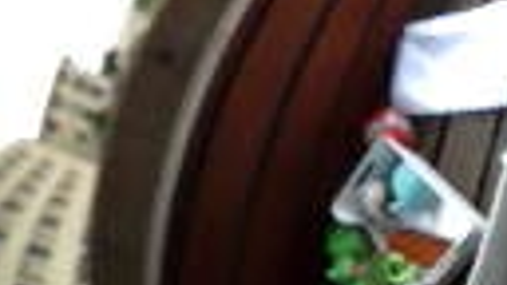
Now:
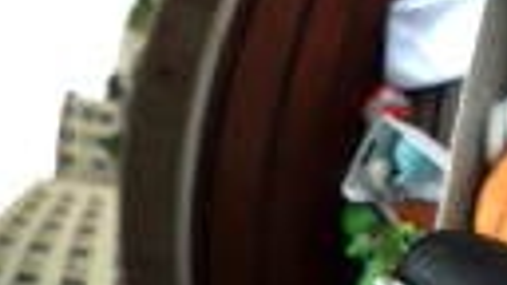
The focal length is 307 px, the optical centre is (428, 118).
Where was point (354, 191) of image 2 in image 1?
[344, 213]
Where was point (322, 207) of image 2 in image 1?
[310, 220]
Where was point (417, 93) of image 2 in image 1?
[422, 119]
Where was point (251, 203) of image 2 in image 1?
[235, 209]
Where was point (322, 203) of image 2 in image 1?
[310, 216]
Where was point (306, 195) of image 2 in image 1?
[294, 209]
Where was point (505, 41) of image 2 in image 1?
out of view
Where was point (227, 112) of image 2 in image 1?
[225, 110]
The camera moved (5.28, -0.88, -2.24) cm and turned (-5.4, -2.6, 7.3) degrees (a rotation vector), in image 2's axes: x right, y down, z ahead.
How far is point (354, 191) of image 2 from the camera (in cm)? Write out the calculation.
Match in image 1: (344, 213)
Lens distortion: too large to triangulate
Depth by eye ≈ 85.1 cm
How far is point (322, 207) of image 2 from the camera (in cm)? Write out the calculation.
Match in image 1: (310, 220)
Lens distortion: too large to triangulate
Depth by eye ≈ 92.8 cm
